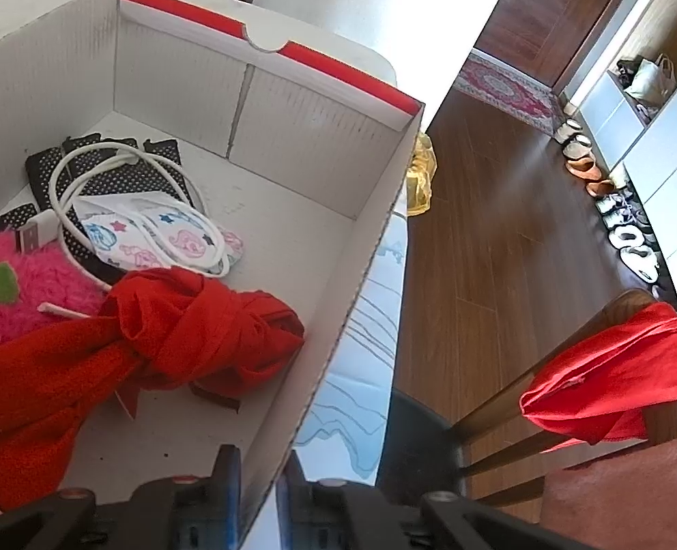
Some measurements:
Input: what depth is the spot at pixel 676,231 at
Output: 1.81 metres.
Input: Camera distance of the spot at pixel 424,233?
Output: 1.60 metres.
Input: Camera-to-spot at pixel 285,235 range?
Output: 0.33 metres.
Input: Who's closer to the camera, the spot at pixel 89,267 or the spot at pixel 450,175?
Output: The spot at pixel 89,267.
Input: The spot at pixel 424,233 from the spot at pixel 105,172, distance?
Output: 1.38 metres.
Input: Could you figure out which of the spot at pixel 469,162 and the spot at pixel 105,172 is farther away?
Output: The spot at pixel 469,162.
